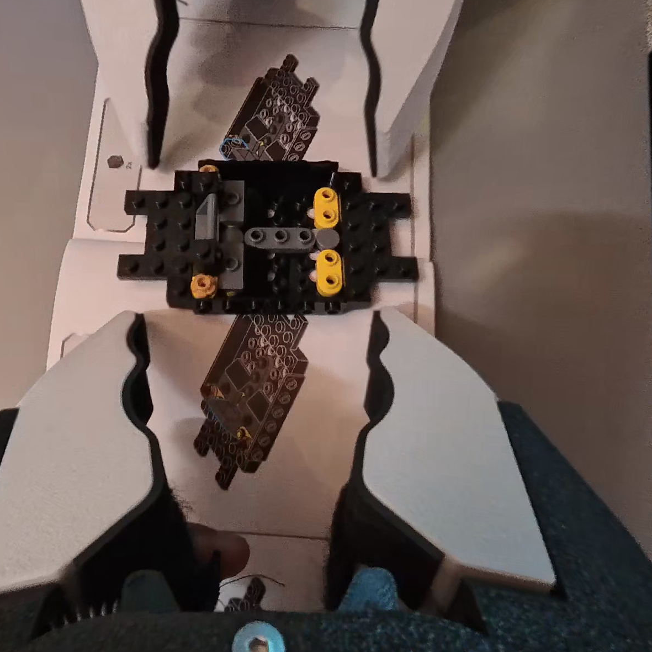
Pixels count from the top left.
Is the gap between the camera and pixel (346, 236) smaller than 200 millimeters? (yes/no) Yes
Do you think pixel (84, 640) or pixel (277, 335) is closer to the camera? Pixel (84, 640)
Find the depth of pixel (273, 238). About 148 millimeters
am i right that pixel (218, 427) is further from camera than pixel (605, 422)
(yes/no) No
